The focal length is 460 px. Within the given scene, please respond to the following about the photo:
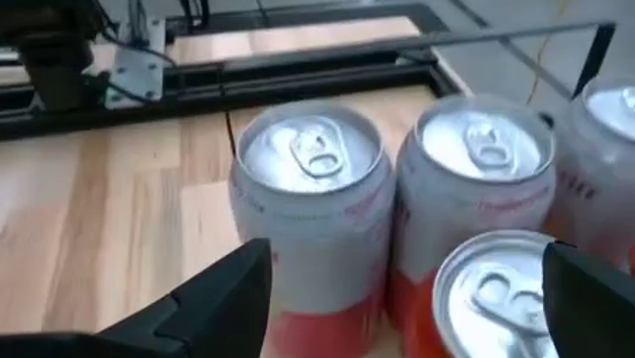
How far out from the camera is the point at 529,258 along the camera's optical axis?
5.48 inches

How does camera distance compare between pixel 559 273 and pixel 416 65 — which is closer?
pixel 559 273

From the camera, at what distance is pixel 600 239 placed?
0.648 ft

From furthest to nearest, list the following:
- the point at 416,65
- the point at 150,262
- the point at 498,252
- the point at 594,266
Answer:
the point at 416,65
the point at 150,262
the point at 498,252
the point at 594,266

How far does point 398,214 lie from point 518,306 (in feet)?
0.226

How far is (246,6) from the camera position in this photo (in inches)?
106.43

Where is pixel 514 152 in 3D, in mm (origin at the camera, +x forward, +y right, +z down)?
(170, 76, -10)

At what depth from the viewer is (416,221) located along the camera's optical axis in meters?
0.179

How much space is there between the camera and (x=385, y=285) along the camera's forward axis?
0.221 m

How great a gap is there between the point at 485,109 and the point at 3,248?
0.355m

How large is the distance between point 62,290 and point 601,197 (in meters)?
0.336

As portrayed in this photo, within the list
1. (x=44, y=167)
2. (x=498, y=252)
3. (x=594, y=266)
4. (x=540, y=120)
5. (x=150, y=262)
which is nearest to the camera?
(x=594, y=266)

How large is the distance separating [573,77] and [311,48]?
2.029 m

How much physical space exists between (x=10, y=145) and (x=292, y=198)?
398mm

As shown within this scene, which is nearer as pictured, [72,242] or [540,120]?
[540,120]

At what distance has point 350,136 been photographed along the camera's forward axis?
7.03 inches

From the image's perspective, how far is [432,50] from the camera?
0.538m

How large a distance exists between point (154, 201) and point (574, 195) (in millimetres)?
316

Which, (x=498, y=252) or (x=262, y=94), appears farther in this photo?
(x=262, y=94)

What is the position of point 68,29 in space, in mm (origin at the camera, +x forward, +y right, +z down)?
(417, -211, -128)

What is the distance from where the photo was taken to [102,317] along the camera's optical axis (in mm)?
315

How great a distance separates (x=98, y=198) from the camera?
0.396 metres

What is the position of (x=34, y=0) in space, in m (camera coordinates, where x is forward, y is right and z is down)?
(0.388, -0.222, -0.141)
